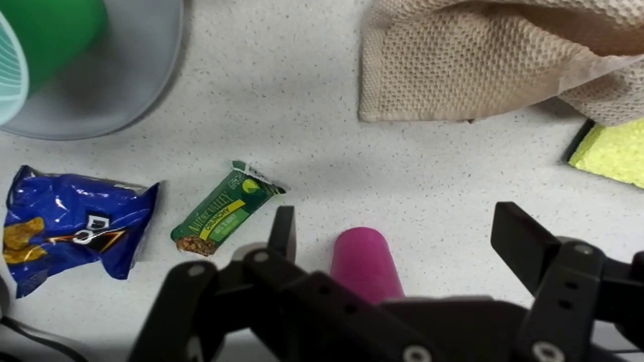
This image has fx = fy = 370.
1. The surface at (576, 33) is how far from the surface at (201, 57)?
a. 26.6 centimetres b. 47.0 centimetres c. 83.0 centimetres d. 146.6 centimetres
a
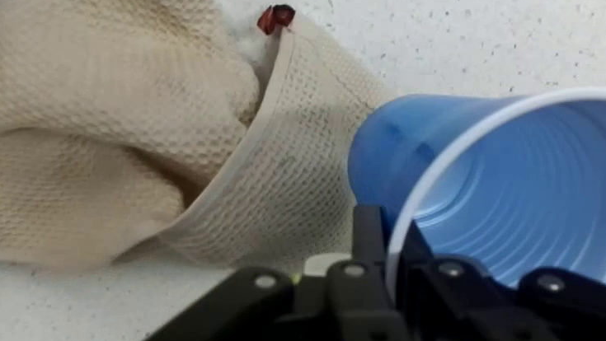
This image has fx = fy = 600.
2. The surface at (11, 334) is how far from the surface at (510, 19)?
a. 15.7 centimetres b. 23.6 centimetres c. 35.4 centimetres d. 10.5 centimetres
c
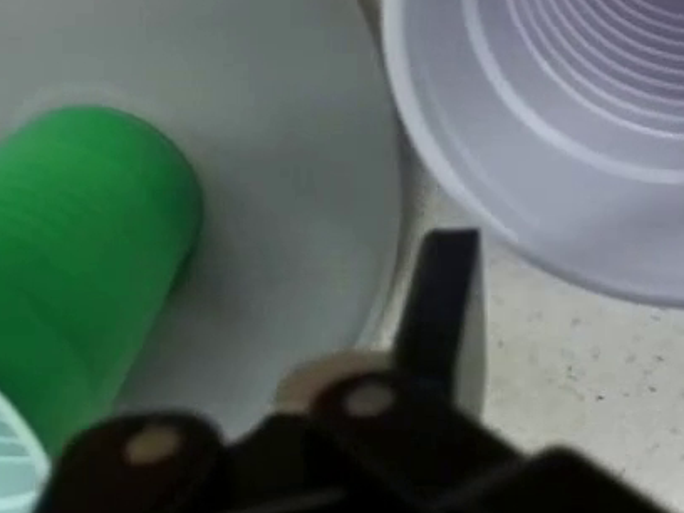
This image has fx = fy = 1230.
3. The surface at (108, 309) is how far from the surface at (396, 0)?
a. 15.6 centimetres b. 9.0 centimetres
a
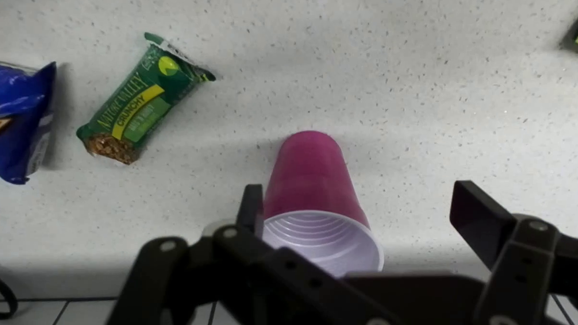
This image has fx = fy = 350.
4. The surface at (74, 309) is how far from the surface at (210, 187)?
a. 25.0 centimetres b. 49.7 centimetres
a
